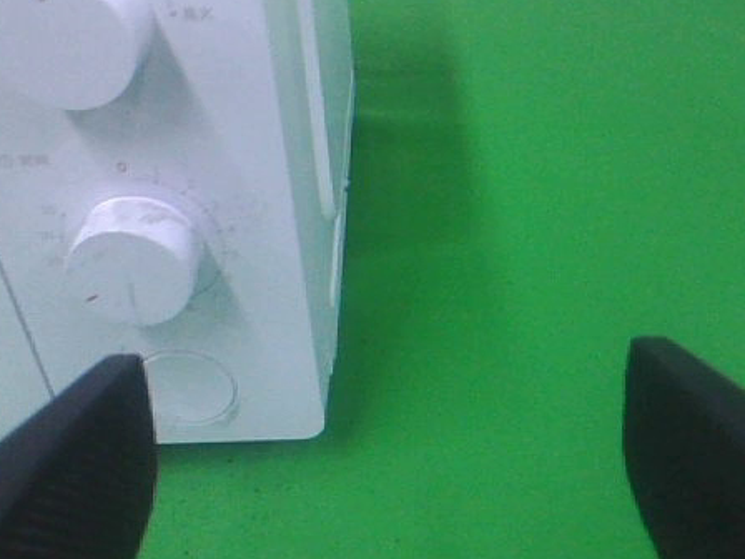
what sideways move puts the gripper in line with the round button near <65, 20>? Answer in a sentence.
The left-right offset of the round button near <65, 20> with respect to the end effector is 0.071 meters left.

Before grasping the microwave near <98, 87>, should you move the gripper right? Return a boolean.
False

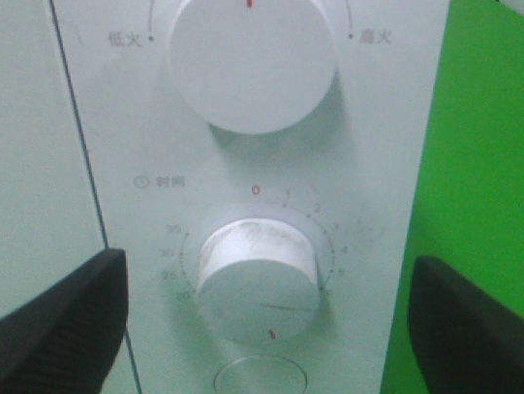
what sideways move puts the gripper in line with the round button near <252, 56>? Answer in a sentence.
The left-right offset of the round button near <252, 56> with respect to the end effector is 0.005 meters left.

